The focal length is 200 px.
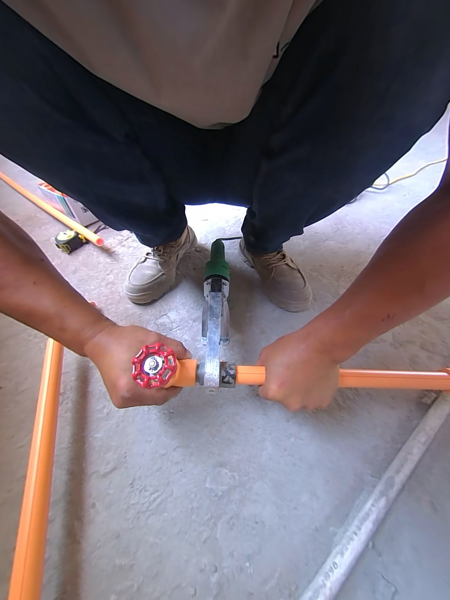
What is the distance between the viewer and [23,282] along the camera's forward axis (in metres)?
0.229

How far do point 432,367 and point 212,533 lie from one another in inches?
18.78

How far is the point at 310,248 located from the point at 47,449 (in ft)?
2.436

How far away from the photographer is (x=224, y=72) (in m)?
0.154

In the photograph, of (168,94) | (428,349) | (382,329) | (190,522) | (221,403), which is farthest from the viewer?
(428,349)

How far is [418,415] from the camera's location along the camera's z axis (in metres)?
0.344

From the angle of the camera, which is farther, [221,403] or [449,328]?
[449,328]

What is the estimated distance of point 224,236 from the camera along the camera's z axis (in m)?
0.719

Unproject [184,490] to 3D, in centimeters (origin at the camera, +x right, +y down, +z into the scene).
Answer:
(-5.7, 26.7, 28.8)

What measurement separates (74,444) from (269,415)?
0.316 metres

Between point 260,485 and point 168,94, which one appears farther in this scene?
point 260,485

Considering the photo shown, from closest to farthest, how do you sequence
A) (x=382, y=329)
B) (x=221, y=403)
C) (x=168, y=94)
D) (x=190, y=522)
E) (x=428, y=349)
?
1. (x=168, y=94)
2. (x=382, y=329)
3. (x=190, y=522)
4. (x=221, y=403)
5. (x=428, y=349)

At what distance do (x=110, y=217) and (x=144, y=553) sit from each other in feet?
1.464

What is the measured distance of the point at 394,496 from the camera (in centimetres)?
26.8

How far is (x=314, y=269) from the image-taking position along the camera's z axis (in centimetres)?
59.4

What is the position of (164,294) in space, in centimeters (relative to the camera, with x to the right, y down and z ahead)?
(-15.7, -1.5, 53.1)

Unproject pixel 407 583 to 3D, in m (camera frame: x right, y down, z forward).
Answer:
(0.211, 0.328, 0.237)

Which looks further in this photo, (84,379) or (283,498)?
(84,379)

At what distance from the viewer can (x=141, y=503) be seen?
279mm

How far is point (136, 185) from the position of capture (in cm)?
27.1

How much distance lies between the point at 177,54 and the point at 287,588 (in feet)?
1.687

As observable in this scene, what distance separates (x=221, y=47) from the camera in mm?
140

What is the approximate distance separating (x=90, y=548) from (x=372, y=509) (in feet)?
1.166
